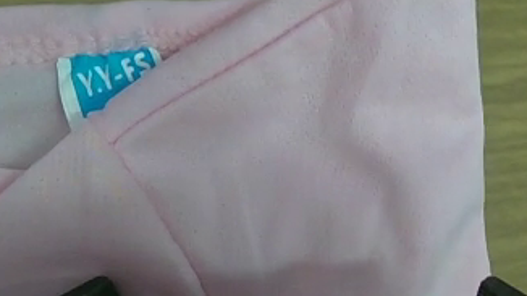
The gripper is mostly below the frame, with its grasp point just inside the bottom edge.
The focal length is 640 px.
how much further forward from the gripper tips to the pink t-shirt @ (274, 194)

24 mm.

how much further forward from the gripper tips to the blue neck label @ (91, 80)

31 mm.

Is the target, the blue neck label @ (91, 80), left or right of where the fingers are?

Left.

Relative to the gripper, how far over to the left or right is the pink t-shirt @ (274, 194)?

Left: 5 mm.

